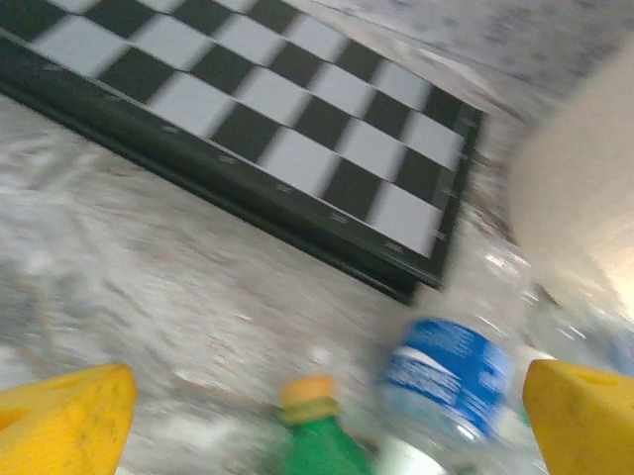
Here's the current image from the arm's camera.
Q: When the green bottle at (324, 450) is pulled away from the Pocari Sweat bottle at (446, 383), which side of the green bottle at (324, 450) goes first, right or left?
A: Left
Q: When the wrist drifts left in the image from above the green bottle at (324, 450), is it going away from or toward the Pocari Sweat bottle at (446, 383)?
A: Away from
